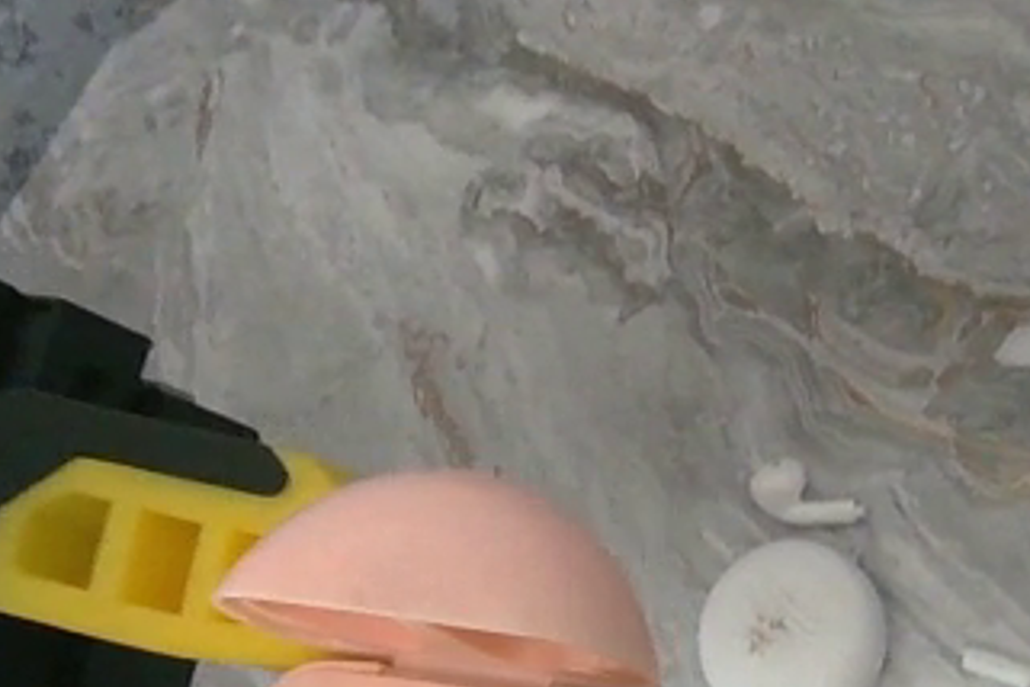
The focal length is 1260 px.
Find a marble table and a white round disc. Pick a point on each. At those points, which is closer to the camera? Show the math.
Marble table: at (944, 17), depth ≈ 38.5 cm
White round disc: at (794, 634), depth ≈ 31.3 cm
Comparison: 31.3 < 38.5
Answer: white round disc
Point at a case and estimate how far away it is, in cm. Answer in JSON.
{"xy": [457, 563], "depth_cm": 11.4}
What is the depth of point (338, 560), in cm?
11.7
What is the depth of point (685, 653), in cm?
34.9
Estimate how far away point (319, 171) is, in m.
0.517
